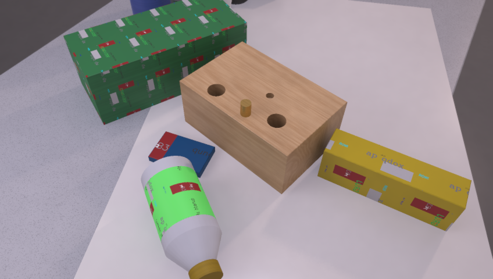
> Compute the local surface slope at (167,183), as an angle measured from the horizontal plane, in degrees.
12
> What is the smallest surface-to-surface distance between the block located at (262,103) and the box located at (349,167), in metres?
0.005
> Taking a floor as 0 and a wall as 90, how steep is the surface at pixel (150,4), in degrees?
90
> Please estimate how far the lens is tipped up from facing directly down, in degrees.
40
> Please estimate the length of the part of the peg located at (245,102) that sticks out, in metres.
0.016
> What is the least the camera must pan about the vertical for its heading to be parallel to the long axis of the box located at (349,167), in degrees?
63
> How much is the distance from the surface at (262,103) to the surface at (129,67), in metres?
0.172
